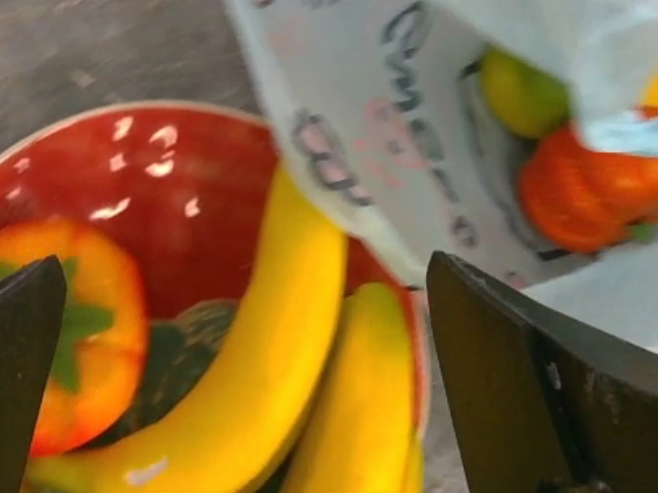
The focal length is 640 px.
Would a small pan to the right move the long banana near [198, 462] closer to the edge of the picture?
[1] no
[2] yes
2

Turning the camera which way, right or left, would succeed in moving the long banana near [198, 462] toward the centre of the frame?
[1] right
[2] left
2

